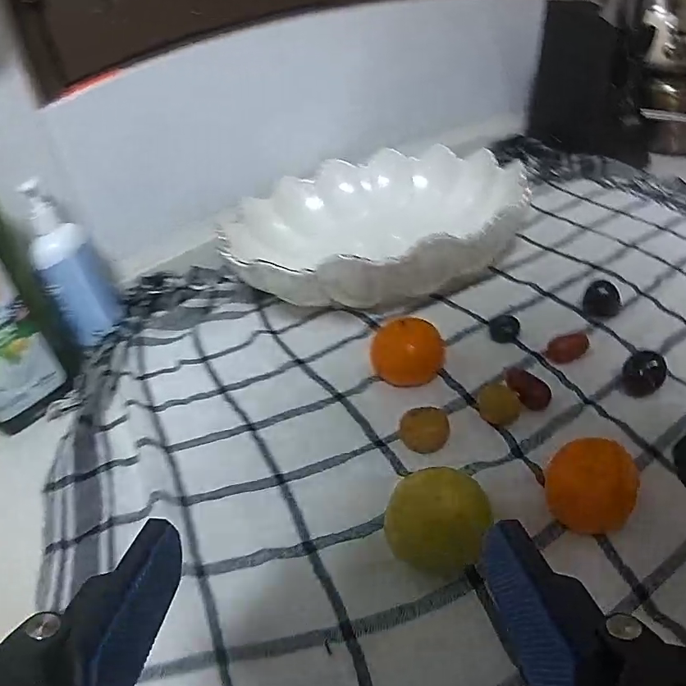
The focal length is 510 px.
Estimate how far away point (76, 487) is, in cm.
31.7
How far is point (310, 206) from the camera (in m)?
0.522
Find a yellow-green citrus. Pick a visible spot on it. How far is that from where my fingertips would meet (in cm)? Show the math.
Where the fingertips would meet: pixel (329, 526), depth ≈ 13.1 cm
Yellow-green citrus: pixel (437, 520), depth ≈ 19.7 cm
Forward = object depth - fingertip depth = 19.7 - 13.1 = 6.6 cm
Right of the fingertips ≈ 4.4 cm
Down from the fingertips ≈ 1.6 cm
Straight-line distance = √(forward² + right² + down²) = √(6.6² + 4.4² + 1.6²) = 8.1 cm
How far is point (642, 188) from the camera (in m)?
0.473
